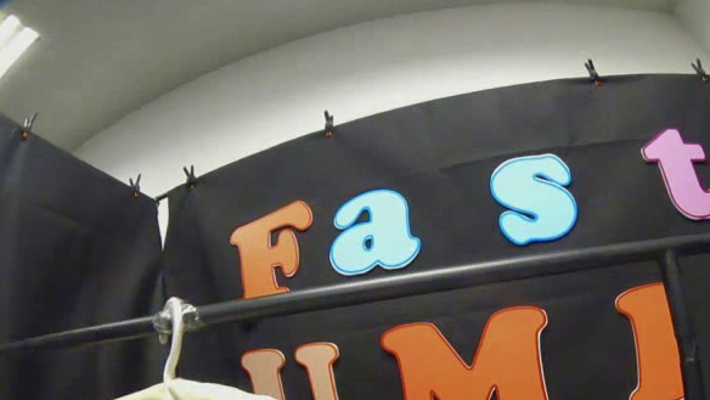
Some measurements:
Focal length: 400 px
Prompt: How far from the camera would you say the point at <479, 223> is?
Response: approximately 0.944 m

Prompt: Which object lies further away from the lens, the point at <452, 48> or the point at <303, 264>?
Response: the point at <452, 48>

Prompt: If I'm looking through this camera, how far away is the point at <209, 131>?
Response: approximately 1.964 m

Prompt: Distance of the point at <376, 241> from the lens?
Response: approximately 1.033 m

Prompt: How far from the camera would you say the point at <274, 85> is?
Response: approximately 2.066 m

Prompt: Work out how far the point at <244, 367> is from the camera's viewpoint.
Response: approximately 1.000 m

